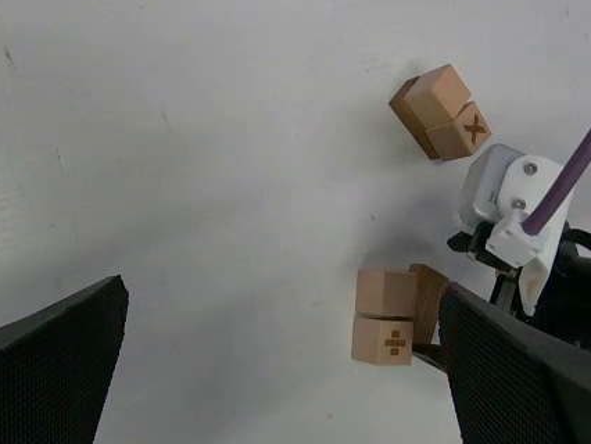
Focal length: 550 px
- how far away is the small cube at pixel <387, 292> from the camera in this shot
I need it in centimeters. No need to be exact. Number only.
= 37
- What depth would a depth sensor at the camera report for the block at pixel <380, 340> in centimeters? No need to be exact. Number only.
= 36
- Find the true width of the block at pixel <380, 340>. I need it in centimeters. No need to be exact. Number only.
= 4
